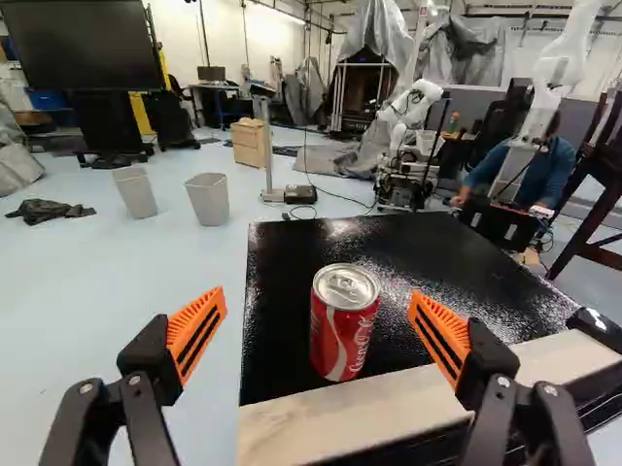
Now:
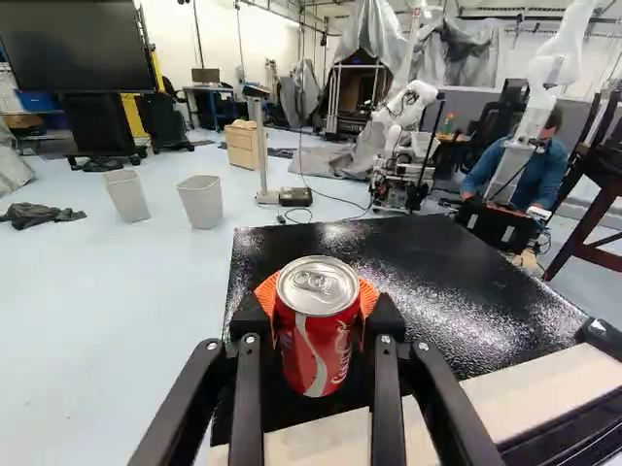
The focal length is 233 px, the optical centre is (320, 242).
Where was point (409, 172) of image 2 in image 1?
[414, 170]
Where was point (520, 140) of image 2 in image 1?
[524, 139]
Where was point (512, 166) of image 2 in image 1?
[516, 165]
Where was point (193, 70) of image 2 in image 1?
[199, 68]
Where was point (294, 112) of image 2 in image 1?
[299, 110]
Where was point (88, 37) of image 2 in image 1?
[98, 36]
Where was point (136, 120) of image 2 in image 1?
[143, 118]
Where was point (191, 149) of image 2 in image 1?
[197, 146]
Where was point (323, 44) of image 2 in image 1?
[328, 42]
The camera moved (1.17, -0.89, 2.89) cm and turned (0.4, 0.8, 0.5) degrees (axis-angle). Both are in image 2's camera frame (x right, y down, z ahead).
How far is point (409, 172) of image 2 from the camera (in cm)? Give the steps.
Same point in image 1: (414, 170)
Lens distortion: small
With the camera's turn undone = (414, 170) rotated by (-0.4, -0.8, -0.5) degrees = (409, 171)
Shift in y = 171 − 172 = -1 px, too small to triangulate
Estimated depth ≈ 214.4 cm
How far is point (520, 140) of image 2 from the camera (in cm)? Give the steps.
Same point in image 1: (524, 139)
Lens distortion: small
With the camera's turn undone = (524, 139) rotated by (-0.4, -0.8, -0.5) degrees = (517, 140)
Shift in x = 517 − 520 = -3 px, too small to triangulate
Estimated depth ≈ 117.7 cm
